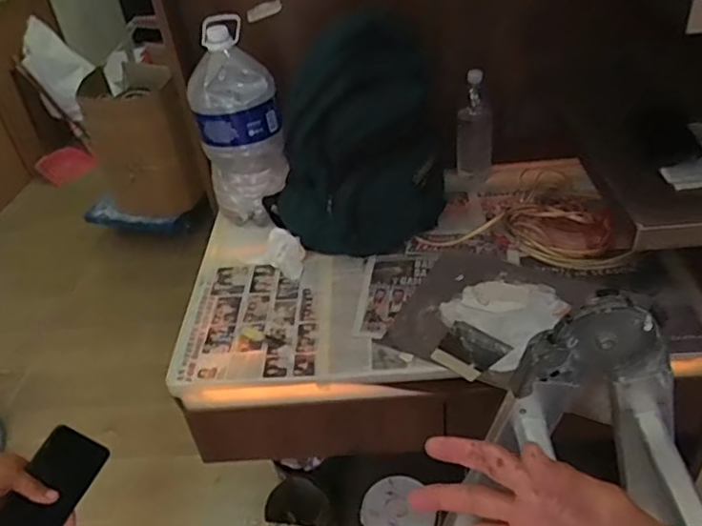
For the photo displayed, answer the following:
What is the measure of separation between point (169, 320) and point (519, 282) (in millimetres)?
1650

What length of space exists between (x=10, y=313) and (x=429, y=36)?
81.84 inches

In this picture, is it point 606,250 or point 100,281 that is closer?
point 606,250

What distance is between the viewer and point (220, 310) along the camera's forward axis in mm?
1116

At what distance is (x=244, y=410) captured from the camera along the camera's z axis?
3.379 feet

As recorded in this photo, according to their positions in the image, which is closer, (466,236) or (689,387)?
(689,387)

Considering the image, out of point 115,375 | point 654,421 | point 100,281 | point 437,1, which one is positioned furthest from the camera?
point 100,281

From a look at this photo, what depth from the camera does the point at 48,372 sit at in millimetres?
2132

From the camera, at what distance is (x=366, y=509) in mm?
1425

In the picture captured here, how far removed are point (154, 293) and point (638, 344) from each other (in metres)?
2.136

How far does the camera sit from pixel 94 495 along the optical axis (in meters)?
1.705

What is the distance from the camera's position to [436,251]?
119.9cm

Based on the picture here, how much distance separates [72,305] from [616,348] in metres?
2.194

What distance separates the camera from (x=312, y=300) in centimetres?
111.5

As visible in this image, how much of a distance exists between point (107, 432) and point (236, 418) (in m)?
1.052

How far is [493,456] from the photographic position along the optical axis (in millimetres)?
410

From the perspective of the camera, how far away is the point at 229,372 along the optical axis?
996 mm

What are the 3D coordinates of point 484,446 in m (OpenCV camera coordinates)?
(0.092, 0.127, 0.417)

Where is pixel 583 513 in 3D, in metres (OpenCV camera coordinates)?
(0.137, 0.148, 0.357)

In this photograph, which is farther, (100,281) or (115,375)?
(100,281)

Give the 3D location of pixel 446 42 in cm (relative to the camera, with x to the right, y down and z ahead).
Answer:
(18.4, -42.4, 115.7)

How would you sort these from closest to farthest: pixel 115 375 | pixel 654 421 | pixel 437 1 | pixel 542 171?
pixel 654 421 → pixel 437 1 → pixel 542 171 → pixel 115 375

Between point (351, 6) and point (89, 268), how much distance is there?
1786mm
